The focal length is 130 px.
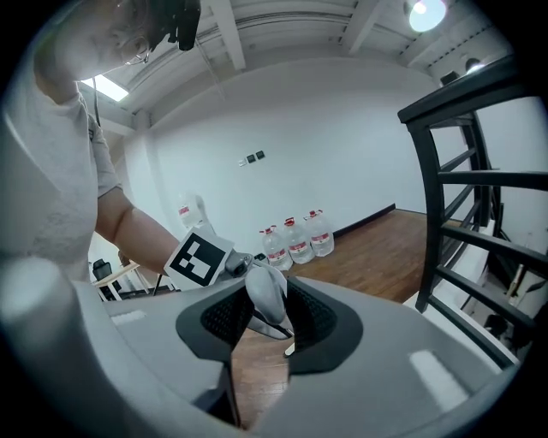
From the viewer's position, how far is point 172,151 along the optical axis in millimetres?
1498

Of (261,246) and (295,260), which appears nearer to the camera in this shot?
(295,260)

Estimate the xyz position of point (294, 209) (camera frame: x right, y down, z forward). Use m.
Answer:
(0.287, -0.072, 1.606)

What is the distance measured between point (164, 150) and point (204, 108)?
850 millimetres

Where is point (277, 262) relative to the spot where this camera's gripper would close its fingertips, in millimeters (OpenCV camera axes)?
(84, 491, 1327)

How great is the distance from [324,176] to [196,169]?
168.5cm

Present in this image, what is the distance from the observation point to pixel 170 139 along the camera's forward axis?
4.814ft

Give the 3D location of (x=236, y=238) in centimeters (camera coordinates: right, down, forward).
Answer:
(-45.6, 31.1, 167.2)

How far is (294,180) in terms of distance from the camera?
1.558m

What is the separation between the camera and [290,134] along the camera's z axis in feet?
4.821

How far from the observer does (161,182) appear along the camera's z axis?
58.91 inches

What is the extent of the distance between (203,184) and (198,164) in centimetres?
28.2

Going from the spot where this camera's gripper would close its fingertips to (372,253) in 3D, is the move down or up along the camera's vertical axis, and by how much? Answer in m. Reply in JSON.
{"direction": "down", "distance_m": 0.321}

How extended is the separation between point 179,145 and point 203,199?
34.89 inches

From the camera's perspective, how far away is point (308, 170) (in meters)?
1.533

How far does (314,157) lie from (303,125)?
455 mm

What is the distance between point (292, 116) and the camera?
142.6cm

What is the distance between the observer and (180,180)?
5.127ft

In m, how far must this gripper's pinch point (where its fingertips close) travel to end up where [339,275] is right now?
1.177

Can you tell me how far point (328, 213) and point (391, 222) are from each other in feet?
2.831

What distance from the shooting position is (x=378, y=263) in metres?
0.889

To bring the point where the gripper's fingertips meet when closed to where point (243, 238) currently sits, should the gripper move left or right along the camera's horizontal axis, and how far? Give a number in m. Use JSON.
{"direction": "left", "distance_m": 0.356}

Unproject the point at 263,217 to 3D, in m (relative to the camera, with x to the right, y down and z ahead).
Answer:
(-0.100, 0.036, 1.630)
